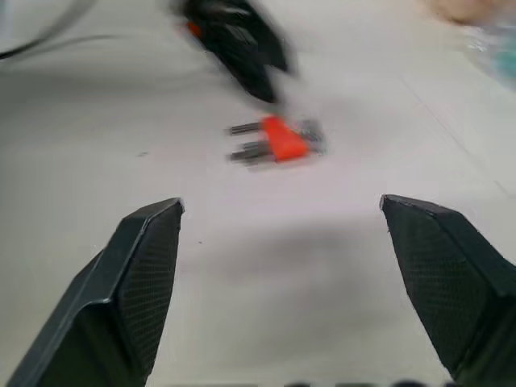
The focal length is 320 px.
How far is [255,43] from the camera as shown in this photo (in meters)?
0.25

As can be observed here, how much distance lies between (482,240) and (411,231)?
0.02m

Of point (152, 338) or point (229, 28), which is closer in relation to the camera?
point (152, 338)

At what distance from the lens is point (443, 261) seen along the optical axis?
0.231 ft

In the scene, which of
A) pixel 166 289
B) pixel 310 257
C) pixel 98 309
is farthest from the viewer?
pixel 310 257

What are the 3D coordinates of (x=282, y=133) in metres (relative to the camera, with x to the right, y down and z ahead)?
(0.023, -0.046, 0.248)

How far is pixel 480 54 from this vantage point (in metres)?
0.38

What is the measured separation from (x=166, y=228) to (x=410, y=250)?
0.216 feet

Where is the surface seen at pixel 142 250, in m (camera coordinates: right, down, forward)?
(-0.024, 0.012, 0.069)

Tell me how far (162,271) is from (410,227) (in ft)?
0.22

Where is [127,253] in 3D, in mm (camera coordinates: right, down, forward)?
(-26, 12, 65)

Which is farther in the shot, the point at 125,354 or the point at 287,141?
the point at 287,141

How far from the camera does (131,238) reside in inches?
2.70

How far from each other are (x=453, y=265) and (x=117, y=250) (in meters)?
0.07

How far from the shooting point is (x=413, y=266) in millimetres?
85

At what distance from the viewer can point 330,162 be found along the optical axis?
0.24 m

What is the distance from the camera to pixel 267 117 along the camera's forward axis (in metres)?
0.26

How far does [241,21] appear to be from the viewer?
0.24 metres

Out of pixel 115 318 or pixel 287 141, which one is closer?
pixel 115 318

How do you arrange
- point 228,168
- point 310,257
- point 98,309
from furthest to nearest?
point 228,168
point 310,257
point 98,309

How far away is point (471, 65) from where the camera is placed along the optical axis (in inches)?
15.01

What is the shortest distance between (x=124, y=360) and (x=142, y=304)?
0.01m

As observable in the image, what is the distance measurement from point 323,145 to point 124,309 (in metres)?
0.22
